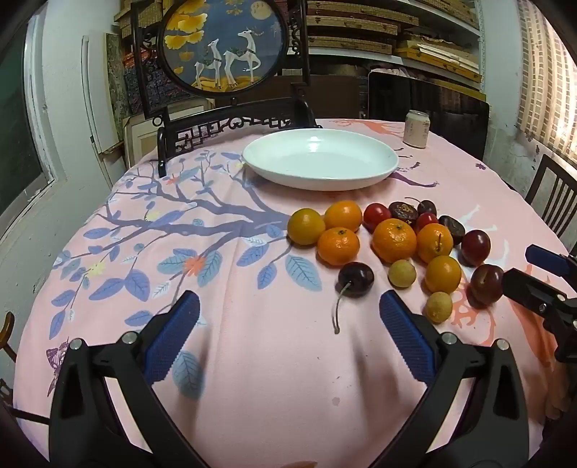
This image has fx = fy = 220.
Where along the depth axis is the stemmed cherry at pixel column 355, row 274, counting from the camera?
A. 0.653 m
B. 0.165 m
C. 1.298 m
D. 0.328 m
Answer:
B. 0.165 m
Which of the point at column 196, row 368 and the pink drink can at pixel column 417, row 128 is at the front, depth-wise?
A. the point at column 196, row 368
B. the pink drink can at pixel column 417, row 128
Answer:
A. the point at column 196, row 368
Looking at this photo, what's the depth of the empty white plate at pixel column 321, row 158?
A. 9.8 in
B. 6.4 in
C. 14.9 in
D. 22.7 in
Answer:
C. 14.9 in
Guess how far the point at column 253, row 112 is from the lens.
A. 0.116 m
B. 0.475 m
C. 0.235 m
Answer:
B. 0.475 m
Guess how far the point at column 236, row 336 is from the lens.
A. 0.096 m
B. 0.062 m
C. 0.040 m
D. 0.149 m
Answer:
D. 0.149 m
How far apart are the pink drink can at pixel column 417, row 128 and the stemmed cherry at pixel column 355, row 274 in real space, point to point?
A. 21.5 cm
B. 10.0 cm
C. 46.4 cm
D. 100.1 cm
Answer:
C. 46.4 cm
